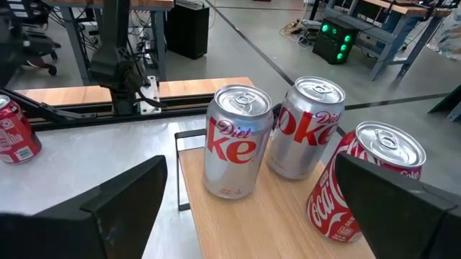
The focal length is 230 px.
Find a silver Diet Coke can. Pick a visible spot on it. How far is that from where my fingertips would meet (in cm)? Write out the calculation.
Where the fingertips would meet: pixel (250, 168), depth ≈ 10.9 cm
Silver Diet Coke can: pixel (238, 140), depth ≈ 20.9 cm
Ahead = object depth - fingertip depth = 20.9 - 10.9 = 10.0 cm
Right of the fingertips ≈ -0.1 cm
Down from the fingertips ≈ -0.8 cm
Distance = sqrt(ahead^2 + right^2 + down^2) = sqrt(10.0^2 + (-0.1)^2 + (-0.8)^2) = 10.0 cm
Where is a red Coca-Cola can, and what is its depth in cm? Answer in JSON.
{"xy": [330, 203], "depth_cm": 22.4}
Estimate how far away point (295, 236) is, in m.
0.251
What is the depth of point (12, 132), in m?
0.407
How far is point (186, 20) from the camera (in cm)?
273.5
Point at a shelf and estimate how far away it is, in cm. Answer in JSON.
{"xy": [280, 223], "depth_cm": 26.1}
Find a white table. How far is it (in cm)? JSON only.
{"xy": [94, 155], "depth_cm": 49.3}
